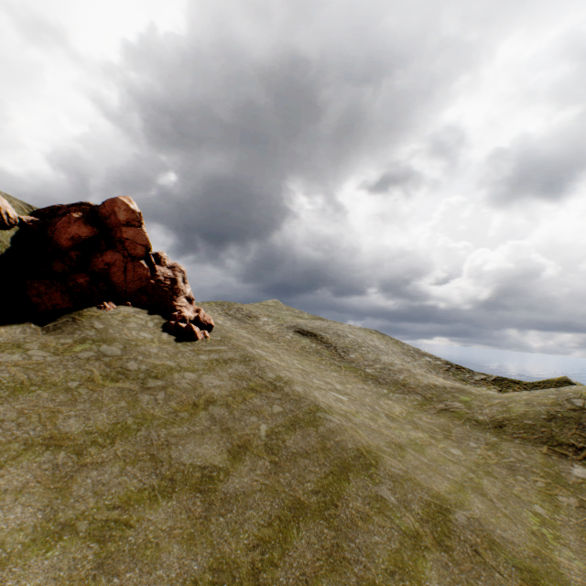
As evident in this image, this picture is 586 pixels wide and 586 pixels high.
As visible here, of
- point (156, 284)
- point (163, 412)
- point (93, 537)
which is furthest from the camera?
point (156, 284)

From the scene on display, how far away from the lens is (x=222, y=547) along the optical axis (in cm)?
861

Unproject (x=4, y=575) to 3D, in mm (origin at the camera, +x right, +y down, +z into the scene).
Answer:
(-6351, 6210, 6441)

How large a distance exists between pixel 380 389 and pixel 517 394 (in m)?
12.8

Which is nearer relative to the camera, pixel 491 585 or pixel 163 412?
pixel 491 585

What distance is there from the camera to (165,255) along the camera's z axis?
26125 mm

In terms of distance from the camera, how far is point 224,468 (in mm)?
11133

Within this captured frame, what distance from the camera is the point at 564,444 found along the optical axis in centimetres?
2005

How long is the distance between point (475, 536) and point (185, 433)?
39.3 feet

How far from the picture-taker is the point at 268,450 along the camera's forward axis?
12.5 meters

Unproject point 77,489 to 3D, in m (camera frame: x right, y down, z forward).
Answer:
(-6.57, 5.98, 8.92)

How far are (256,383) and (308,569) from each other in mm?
9287

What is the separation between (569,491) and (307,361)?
2181 cm

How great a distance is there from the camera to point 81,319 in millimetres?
17625

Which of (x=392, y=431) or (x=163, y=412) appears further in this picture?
(x=392, y=431)

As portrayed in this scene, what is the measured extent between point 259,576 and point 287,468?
151 inches

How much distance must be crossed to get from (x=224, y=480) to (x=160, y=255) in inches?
792

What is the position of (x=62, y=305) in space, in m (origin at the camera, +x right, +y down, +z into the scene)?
(-14.06, 0.75, 17.89)

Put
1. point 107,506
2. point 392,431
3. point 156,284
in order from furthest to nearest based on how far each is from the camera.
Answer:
point 156,284 > point 392,431 > point 107,506

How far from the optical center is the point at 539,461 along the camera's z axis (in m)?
18.8

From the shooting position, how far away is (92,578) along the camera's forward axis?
706 cm

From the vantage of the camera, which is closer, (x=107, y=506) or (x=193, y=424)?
(x=107, y=506)

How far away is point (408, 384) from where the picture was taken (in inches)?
1201
